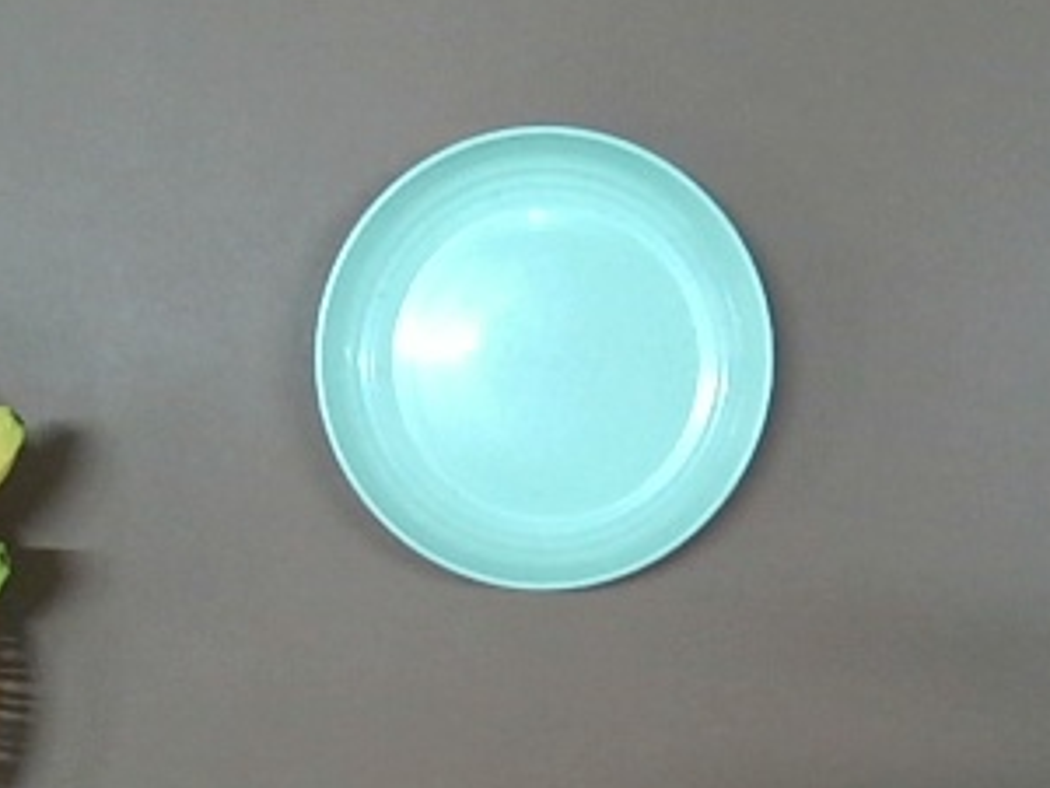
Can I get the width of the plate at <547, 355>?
19.7 centimeters.
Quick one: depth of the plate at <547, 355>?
60.3 centimeters.
